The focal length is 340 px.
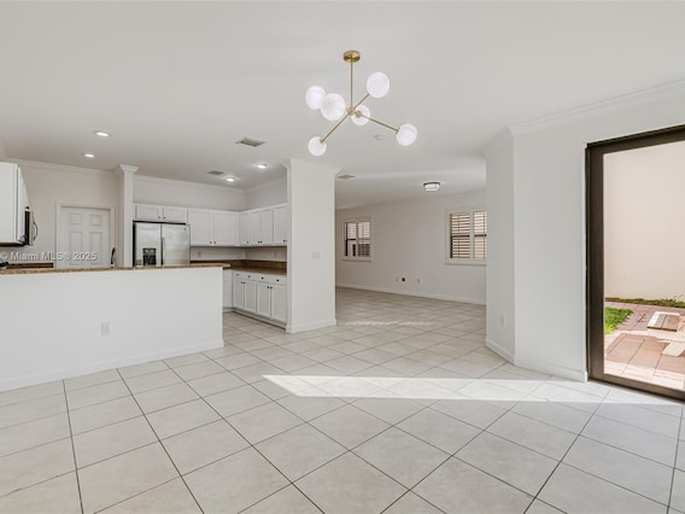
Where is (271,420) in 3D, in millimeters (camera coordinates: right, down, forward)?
(-515, 1184, 2466)

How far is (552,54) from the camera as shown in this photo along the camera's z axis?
242cm

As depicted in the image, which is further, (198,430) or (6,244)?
(6,244)

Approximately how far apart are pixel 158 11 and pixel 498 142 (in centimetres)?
362

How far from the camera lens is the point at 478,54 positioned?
2.41m

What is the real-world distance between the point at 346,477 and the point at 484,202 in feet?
22.9

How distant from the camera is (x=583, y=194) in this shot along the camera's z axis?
3.33 metres

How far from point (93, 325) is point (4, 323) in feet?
2.21

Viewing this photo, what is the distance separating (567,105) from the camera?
127 inches

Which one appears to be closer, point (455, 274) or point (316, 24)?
point (316, 24)

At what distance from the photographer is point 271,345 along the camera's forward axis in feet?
14.4

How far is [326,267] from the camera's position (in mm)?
5505

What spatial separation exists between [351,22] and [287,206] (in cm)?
332

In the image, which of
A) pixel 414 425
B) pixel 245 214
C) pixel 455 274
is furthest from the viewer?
pixel 455 274

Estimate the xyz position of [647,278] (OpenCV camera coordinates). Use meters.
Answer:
(2.71, 0.19, 3.19)

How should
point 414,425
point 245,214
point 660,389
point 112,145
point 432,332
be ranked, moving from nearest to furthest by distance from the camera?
1. point 414,425
2. point 660,389
3. point 112,145
4. point 432,332
5. point 245,214

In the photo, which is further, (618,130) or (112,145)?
(112,145)

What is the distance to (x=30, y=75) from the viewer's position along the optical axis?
2.54 meters

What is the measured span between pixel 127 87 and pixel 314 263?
10.7 ft

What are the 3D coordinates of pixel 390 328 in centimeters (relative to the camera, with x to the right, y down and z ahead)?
(74, 113, 542)

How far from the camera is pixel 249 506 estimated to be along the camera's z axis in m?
1.63

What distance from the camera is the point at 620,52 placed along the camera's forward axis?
2.42m

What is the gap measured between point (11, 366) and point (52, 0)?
2985 millimetres
